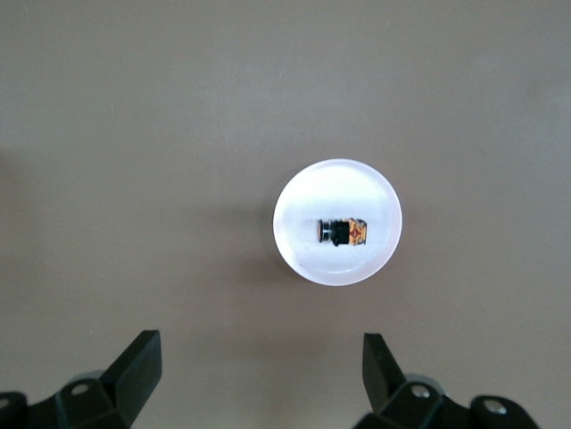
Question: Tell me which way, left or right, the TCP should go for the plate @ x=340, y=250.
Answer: Looks like right.

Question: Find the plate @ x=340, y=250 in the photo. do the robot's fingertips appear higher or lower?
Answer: The robot's fingertips are lower in the photo.

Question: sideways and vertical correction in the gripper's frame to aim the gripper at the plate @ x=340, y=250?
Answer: Move the gripper 0.093m to the right and 0.033m down.

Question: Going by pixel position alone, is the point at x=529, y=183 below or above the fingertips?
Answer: In the picture, the point at x=529, y=183 is above the fingertips.

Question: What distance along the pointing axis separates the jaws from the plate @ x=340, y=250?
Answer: Still 0.350m.

